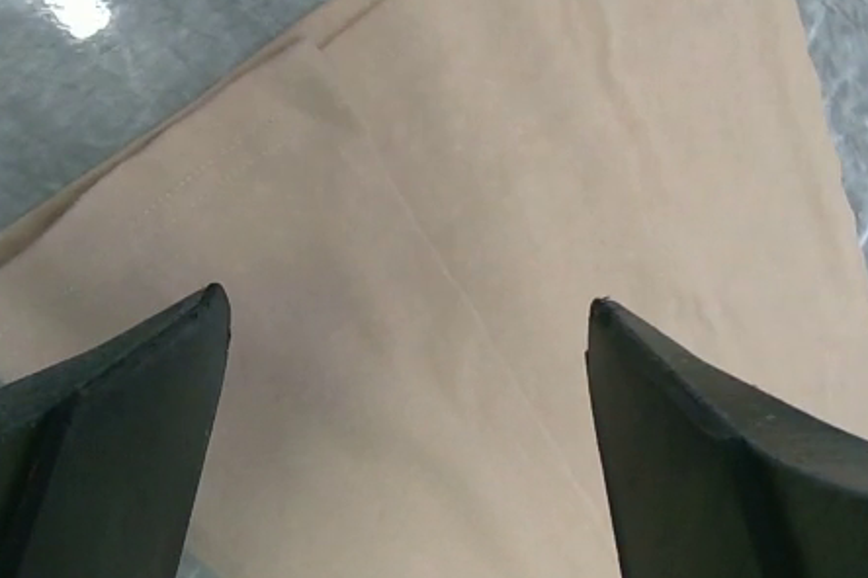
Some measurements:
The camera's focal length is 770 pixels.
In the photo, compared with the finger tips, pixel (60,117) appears higher.
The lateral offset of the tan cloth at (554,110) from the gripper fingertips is 47 millimeters to the right.
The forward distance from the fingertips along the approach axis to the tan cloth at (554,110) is 131 millimeters.
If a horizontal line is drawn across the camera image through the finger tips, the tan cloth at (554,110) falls above it.
